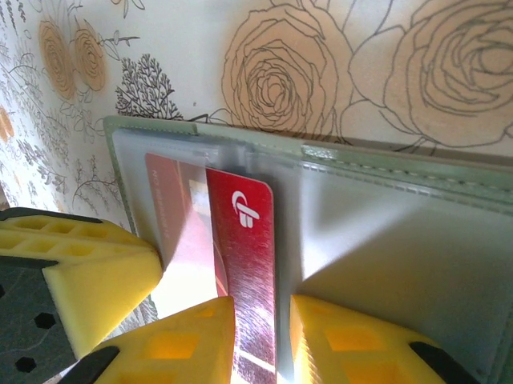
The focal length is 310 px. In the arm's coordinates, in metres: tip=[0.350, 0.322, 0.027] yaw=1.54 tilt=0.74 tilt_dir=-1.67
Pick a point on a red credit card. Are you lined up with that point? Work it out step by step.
Red credit card: at (248, 256)
Where the gripper would land if lowered straight down: (271, 303)
Offset right in the image: about -0.007 m
Offset up in the image: about 0.015 m
Image right, in the arm's axes = (cos(yaw), sin(yaw)) = (cos(1.54), sin(1.54)) = (0.031, 1.000)
Image up, in the arm's axes = (-sin(yaw), cos(yaw)) = (-1.000, 0.031)
Move = offset right * image right + offset up * image up = -0.007 * (0.031, 1.000) + 0.015 * (-1.000, 0.031) = (-0.015, -0.007) m
Target = tip + move = (0.350, 0.322) + (-0.015, -0.007) = (0.335, 0.315) m
Length of the move = sqrt((-0.015)^2 + (-0.007)^2) = 0.017 m
Lined up (within 0.02 m)? 0.017 < 0.02, so yes
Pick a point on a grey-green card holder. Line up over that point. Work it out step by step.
Grey-green card holder: at (417, 164)
Where the gripper would land if lowered straight down: (271, 303)
Offset right in the image: about 0.032 m
Offset up in the image: about 0.050 m
Image right, in the arm's axes = (cos(yaw), sin(yaw)) = (cos(1.54), sin(1.54)) = (0.031, 1.000)
Image up, in the arm's axes = (-sin(yaw), cos(yaw)) = (-1.000, 0.031)
Move = offset right * image right + offset up * image up = 0.032 * (0.031, 1.000) + 0.050 * (-1.000, 0.031) = (-0.049, 0.034) m
Target = tip + move = (0.350, 0.322) + (-0.049, 0.034) = (0.301, 0.356) m
Length of the move = sqrt((-0.049)^2 + 0.034^2) = 0.060 m
Already lined up (within 0.02 m)? 0.060 >= 0.02, so no
